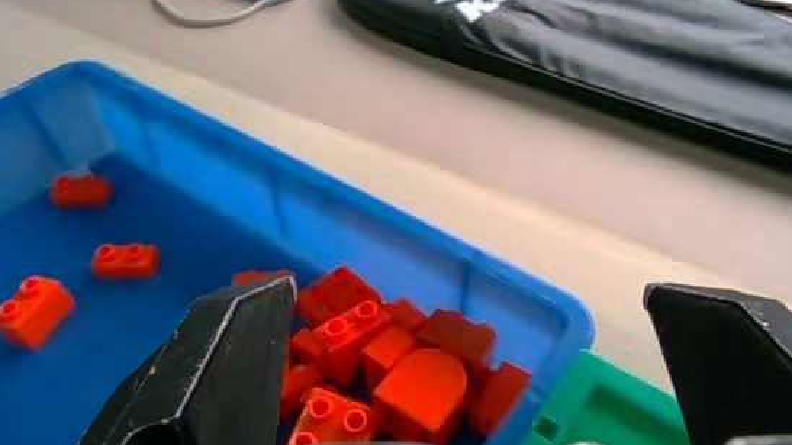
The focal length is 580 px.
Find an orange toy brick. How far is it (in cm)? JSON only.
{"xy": [25, 321], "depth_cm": 26.4}
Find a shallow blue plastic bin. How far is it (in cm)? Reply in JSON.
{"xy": [115, 119], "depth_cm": 33.7}
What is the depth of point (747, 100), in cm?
36.9
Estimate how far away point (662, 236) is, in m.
0.33
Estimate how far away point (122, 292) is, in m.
0.29
